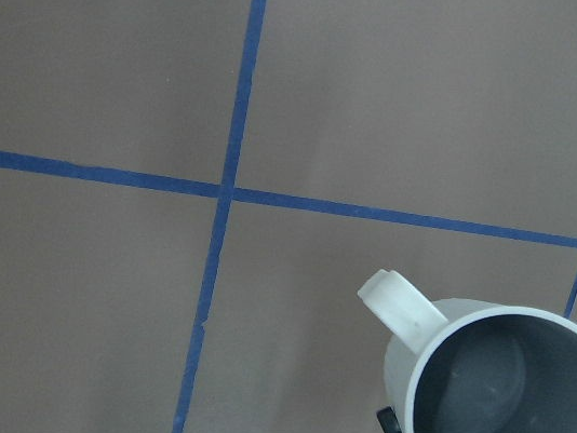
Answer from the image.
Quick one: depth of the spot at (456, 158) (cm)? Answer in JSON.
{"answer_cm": 42.3}
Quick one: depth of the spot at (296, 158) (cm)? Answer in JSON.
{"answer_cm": 37.4}
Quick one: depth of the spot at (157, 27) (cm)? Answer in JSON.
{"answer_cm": 32.0}
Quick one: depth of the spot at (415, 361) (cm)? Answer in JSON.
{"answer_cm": 17.7}
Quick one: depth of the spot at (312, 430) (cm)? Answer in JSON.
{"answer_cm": 44.5}
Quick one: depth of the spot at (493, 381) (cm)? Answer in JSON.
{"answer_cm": 23.7}
